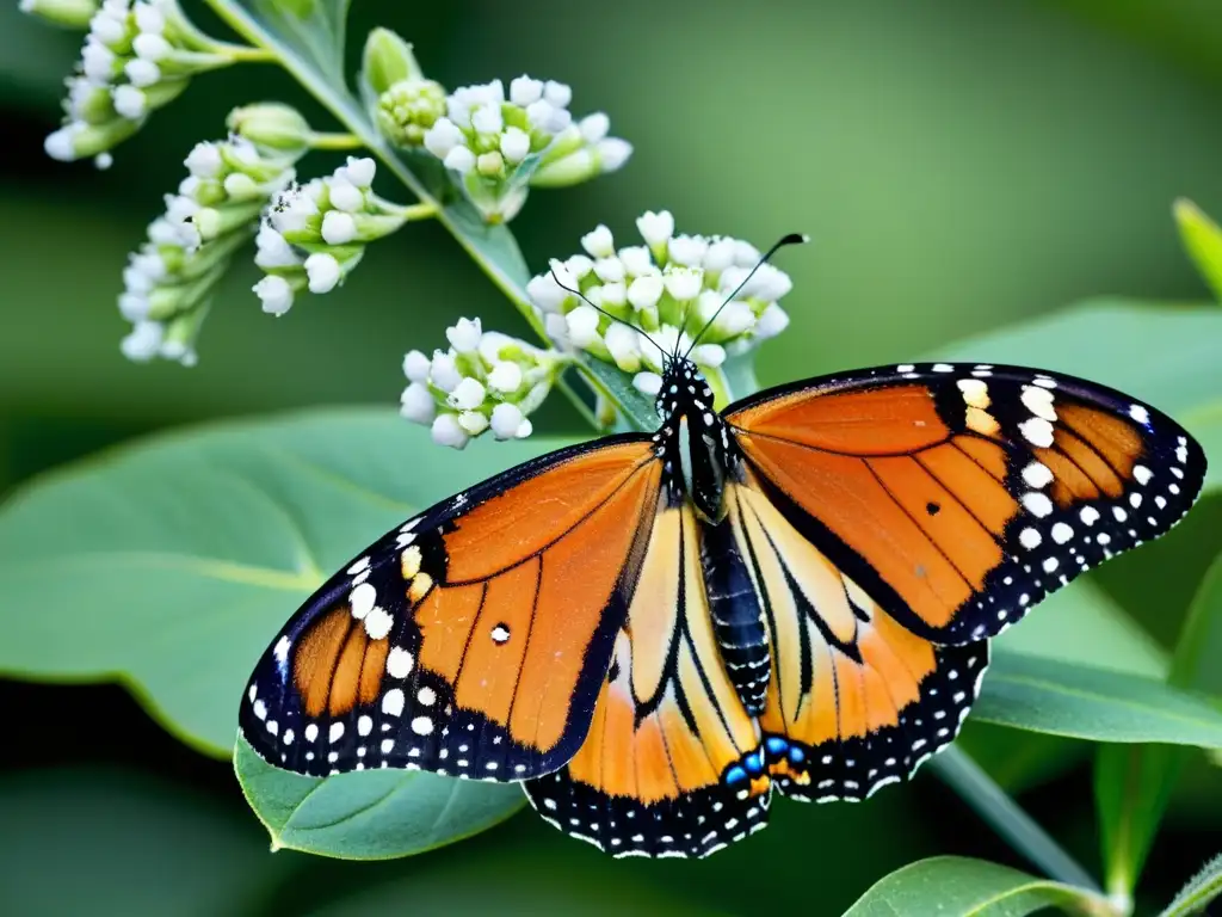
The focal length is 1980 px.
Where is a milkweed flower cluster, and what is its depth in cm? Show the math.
Location: (661, 299)
Endpoints: (531, 301), (788, 291)
Apparent size = sqrt((788 - 531)^2 + (301 - 291)^2) = 257 px
Real size ≈ 2.5 cm
Depth = focal length * real size / apparent size = 1980 * 2.5 / 257 = 19.3 cm
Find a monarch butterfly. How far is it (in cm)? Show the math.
Location: (723, 598)
Endpoints: (247, 737), (1201, 451)
Apparent size = sqrt((1201 - 247)^2 + (737 - 451)^2) = 996 px
Real size ≈ 9.6 cm
Depth = focal length * real size / apparent size = 1980 * 9.6 / 996 = 19.1 cm
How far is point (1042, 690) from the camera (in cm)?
19.6
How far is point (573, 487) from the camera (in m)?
0.192
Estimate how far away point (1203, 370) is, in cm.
23.6
